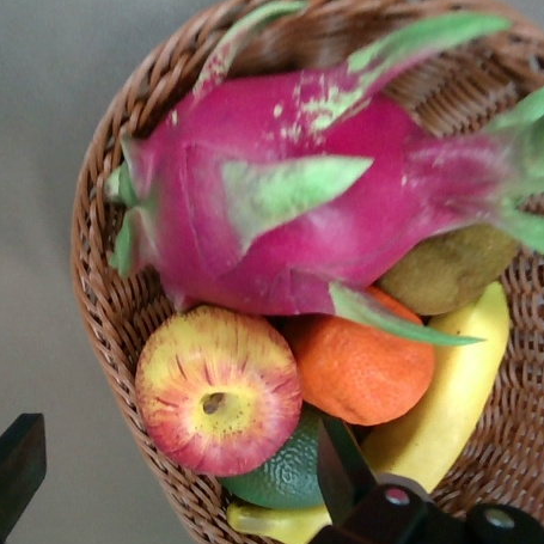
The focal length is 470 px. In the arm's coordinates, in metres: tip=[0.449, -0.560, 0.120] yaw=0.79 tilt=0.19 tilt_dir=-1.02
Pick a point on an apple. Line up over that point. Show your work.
Apple: at (220, 401)
Spot straight below the gripper: (187, 412)
Gap right in the image ≈ 0.013 m
Gap up in the image ≈ -0.001 m
Image right, in the arm's axes = (cos(yaw), sin(yaw)) = (cos(0.79), sin(0.79)) = (0.704, 0.710)
Image up, in the arm's axes = (-sin(yaw), cos(yaw)) = (-0.710, 0.704)
Move = gap right * image right + gap up * image up = 0.013 * (0.704, 0.710) + (-0.001) * (-0.710, 0.704) = (0.010, 0.009) m
Target = tip + move = (0.449, -0.560) + (0.010, 0.009) = (0.459, -0.551) m
Length of the move = sqrt(0.010^2 + 0.009^2) = 0.013 m
Already lined up (within 0.02 m)? 0.013 < 0.02, so yes
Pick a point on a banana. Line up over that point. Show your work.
Banana: at (416, 446)
Spot straight below the gripper: (187, 412)
Gap right in the image ≈ 0.114 m
Gap up in the image ≈ -0.054 m
Image right, in the arm's axes = (cos(yaw), sin(yaw)) = (cos(0.79), sin(0.79)) = (0.704, 0.710)
Image up, in the arm's axes = (-sin(yaw), cos(yaw)) = (-0.710, 0.704)
Move = gap right * image right + gap up * image up = 0.114 * (0.704, 0.710) + (-0.054) * (-0.710, 0.704) = (0.119, 0.043) m
Target = tip + move = (0.449, -0.560) + (0.119, 0.043) = (0.568, -0.517) m
Length of the move = sqrt(0.119^2 + 0.043^2) = 0.127 m
Already lined up (within 0.02 m)? 0.127 >= 0.02, so no
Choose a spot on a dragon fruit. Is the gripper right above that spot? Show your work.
Dragon fruit: at (281, 189)
Spot straight below the gripper: (187, 412)
Gap right in the image ≈ 0.033 m
Gap up in the image ≈ 0.089 m
Image right, in the arm's axes = (cos(yaw), sin(yaw)) = (cos(0.79), sin(0.79)) = (0.704, 0.710)
Image up, in the arm's axes = (-sin(yaw), cos(yaw)) = (-0.710, 0.704)
Move = gap right * image right + gap up * image up = 0.033 * (0.704, 0.710) + 0.089 * (-0.710, 0.704) = (-0.040, 0.086) m
Target = tip + move = (0.449, -0.560) + (-0.040, 0.086) = (0.409, -0.474) m
Length of the move = sqrt((-0.040)^2 + 0.086^2) = 0.095 m
Lined up (within 0.02 m)? 0.095 >= 0.02, so no
